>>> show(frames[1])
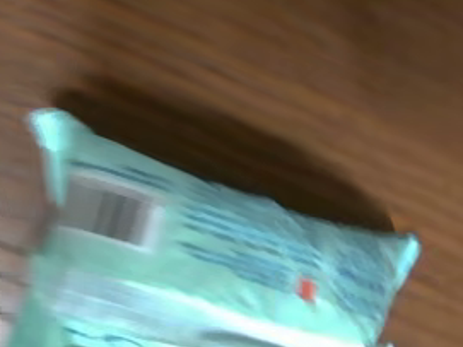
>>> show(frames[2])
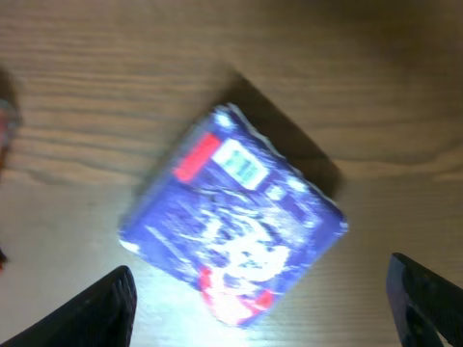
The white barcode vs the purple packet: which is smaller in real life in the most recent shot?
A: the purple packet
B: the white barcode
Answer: B
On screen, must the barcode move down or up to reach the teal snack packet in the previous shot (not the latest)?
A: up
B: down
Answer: B
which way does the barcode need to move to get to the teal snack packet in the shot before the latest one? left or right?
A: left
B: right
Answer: B
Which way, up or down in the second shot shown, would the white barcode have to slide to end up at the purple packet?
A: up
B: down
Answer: B
